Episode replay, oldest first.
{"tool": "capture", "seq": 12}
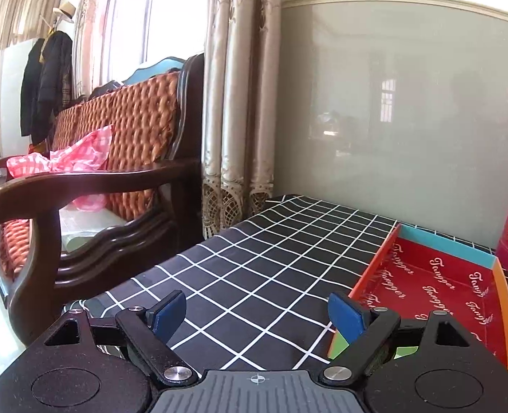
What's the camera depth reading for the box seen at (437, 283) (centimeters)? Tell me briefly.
30.0 centimetres from the camera.
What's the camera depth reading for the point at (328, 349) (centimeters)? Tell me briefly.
It's roughly 21.0 centimetres from the lens.
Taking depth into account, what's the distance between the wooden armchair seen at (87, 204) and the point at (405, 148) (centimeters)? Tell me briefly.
Roughly 95.7 centimetres in a straight line.
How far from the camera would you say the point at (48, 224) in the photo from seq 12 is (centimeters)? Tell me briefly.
About 43.2 centimetres from the camera.
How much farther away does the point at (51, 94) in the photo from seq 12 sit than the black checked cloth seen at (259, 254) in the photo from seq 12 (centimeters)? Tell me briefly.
I'd say 101.6 centimetres.
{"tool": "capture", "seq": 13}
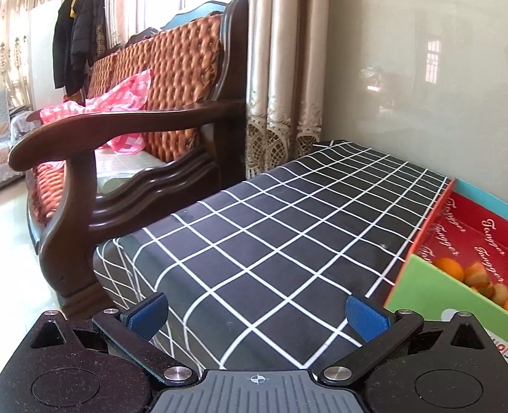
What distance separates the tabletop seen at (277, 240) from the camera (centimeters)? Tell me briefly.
Roughly 26.4 centimetres from the viewpoint.
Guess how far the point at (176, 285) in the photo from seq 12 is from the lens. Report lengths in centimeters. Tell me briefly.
29.3 centimetres.
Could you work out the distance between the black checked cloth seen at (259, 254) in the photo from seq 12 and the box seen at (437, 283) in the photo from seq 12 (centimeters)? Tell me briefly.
It comes to 25.9 centimetres.
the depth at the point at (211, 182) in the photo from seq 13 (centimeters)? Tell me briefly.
Around 73.2 centimetres.
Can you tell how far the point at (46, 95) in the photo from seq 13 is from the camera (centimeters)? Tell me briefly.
I'd estimate 173.5 centimetres.
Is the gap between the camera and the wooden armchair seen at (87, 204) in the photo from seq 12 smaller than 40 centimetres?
No.
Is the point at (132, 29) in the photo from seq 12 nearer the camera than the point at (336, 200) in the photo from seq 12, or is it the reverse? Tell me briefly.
That would be the point at (336, 200) in the photo from seq 12.
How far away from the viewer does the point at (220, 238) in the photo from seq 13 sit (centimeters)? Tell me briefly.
26.5 centimetres.
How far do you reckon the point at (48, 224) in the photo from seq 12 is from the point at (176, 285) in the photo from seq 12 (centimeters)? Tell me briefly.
approx 35.8 centimetres
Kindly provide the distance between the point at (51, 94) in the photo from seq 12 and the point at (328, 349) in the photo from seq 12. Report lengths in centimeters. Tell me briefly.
Best guess: 211.3 centimetres.
